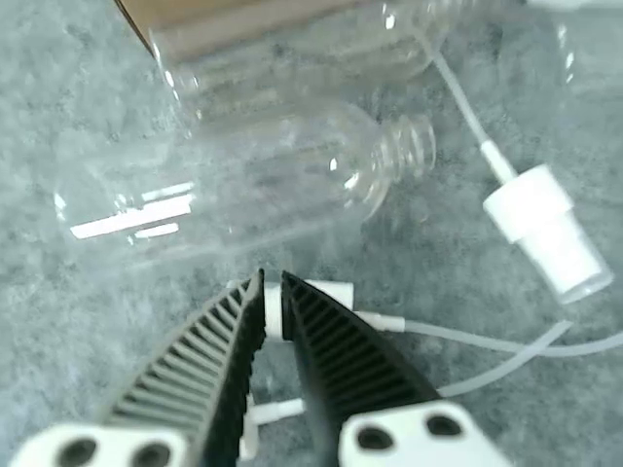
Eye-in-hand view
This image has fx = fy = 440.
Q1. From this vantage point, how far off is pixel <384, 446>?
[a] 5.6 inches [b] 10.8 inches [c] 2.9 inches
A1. [c]

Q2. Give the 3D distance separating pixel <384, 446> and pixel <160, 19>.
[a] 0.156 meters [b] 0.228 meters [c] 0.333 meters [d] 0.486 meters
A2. [a]

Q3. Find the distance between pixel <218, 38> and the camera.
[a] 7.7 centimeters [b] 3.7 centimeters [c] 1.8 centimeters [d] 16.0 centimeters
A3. [d]

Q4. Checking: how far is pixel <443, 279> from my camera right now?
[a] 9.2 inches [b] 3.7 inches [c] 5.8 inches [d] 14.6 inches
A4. [c]

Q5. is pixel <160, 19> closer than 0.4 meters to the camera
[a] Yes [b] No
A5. [a]

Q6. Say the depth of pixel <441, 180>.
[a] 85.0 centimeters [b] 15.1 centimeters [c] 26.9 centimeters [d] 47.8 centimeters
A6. [b]

